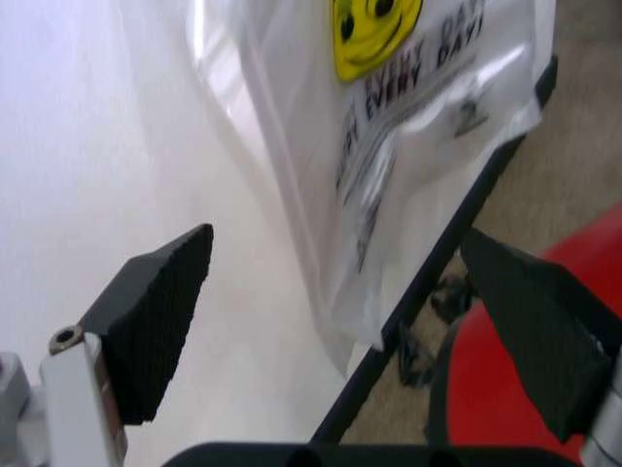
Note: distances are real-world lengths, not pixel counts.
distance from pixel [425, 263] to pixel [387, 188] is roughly 0.210 m
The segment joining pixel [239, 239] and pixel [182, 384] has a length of 0.104 m.
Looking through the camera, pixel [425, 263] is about 0.488 m away.
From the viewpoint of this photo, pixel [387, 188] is 0.317 m away.
